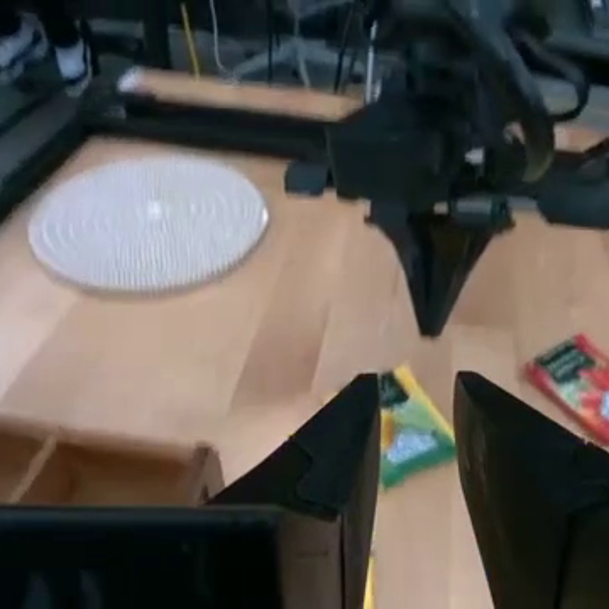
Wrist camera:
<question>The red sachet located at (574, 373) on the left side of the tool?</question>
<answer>Nope.</answer>
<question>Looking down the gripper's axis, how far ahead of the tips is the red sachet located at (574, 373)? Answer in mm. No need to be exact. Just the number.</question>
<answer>252</answer>
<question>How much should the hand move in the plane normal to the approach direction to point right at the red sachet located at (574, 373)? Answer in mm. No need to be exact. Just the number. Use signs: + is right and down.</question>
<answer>(143, 118)</answer>
